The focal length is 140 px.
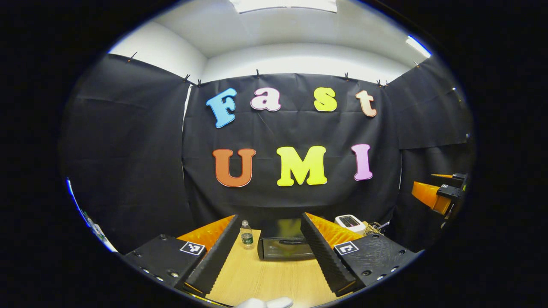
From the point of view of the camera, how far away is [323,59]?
37.77 inches

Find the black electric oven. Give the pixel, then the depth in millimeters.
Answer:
[282, 247], 427 millimeters

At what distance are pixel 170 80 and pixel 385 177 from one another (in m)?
1.781

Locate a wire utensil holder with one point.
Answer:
[373,227]

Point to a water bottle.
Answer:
[246, 234]

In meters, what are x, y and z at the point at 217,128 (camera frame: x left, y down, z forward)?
(0.402, -0.236, 0.932)

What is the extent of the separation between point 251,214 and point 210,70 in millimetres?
1618

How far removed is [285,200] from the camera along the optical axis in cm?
84.3

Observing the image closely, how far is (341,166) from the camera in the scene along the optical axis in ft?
2.814

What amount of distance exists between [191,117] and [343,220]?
1.285 meters

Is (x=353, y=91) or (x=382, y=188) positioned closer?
(x=382, y=188)

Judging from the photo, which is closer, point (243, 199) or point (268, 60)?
point (243, 199)

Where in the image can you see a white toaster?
[350, 221]

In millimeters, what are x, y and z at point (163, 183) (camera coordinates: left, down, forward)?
(706, 196, 662)

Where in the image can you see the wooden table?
(265,278)

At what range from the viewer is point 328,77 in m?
0.911

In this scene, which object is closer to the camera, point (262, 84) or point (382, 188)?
point (382, 188)

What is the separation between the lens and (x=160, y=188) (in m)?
0.637

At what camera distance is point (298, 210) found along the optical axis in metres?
0.819

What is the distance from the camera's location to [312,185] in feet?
2.794

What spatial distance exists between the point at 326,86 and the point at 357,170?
2.554ft

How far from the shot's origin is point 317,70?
956 mm
